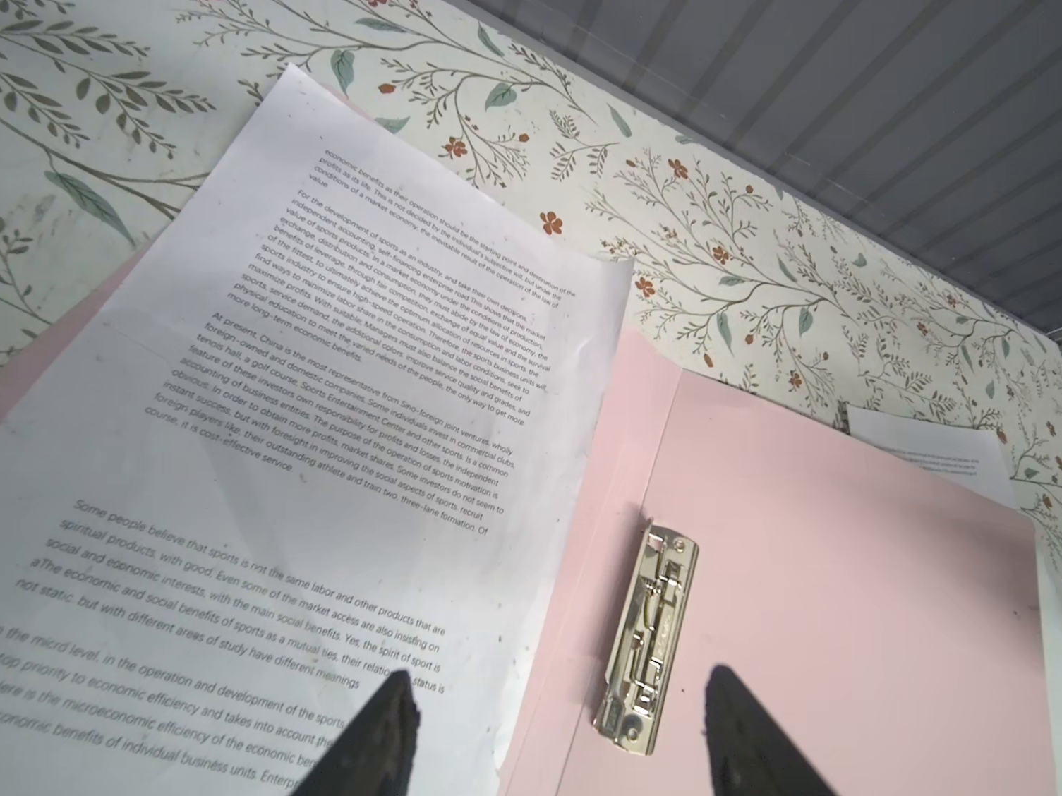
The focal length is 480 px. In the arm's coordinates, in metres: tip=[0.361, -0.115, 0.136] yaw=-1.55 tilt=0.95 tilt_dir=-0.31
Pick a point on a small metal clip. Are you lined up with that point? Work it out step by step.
Small metal clip: pixel (664, 569)
Spot straight below the gripper: (433, 674)
Error right in the picture ≈ 0.108 m
Error up in the picture ≈ 0.043 m
Picture right, in the arm's axes = (cos(yaw), sin(yaw)) = (cos(-1.55), sin(-1.55)) = (0.021, -1.000)
Picture up, in the arm's axes = (-sin(yaw), cos(yaw)) = (1.000, 0.021)
Move = error right × picture right + error up × picture up = 0.108 × (0.021, -1.000) + 0.043 × (1.000, 0.021) = (0.045, -0.107) m
Target = tip + move = (0.361, -0.115) + (0.045, -0.107) = (0.406, -0.222) m
Distance to move = √(0.045² + (-0.107)²) = 0.116 m
Lined up (within 0.02 m)? 0.116 ≥ 0.02, so no
